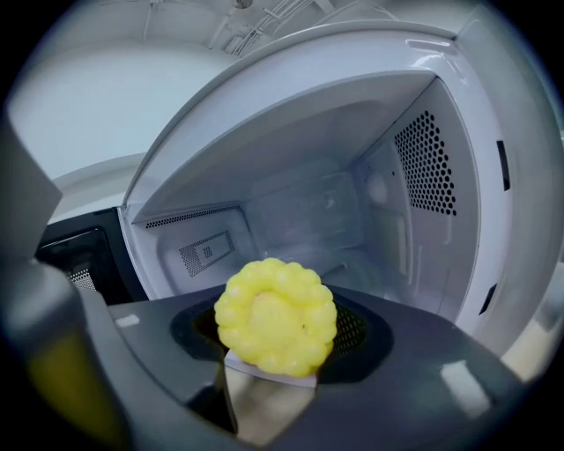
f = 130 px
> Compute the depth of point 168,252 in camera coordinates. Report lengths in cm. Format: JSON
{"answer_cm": 16.3}
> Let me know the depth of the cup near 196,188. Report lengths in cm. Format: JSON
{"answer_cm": null}
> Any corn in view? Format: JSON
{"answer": true}
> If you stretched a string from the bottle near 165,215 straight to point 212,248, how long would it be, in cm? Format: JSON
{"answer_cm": null}
